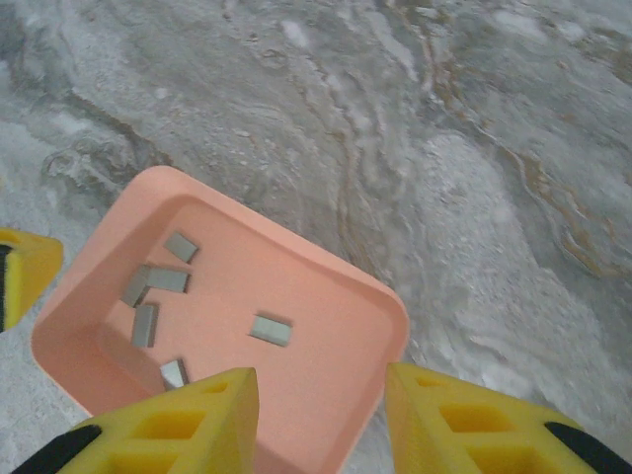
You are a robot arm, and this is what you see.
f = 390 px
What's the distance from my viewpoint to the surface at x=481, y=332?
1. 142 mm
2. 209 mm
2. 209 mm
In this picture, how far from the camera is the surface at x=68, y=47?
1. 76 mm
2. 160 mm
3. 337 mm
3. 337 mm
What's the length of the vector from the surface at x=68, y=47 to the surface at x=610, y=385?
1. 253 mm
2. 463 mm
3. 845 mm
2. 463 mm
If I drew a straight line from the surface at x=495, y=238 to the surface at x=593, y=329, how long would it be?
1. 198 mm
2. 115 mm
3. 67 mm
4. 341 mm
3. 67 mm
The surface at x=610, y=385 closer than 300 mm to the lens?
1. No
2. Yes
2. Yes
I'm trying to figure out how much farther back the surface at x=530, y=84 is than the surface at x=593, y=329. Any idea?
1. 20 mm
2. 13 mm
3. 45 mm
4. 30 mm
3. 45 mm
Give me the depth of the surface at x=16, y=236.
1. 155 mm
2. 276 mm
1. 155 mm
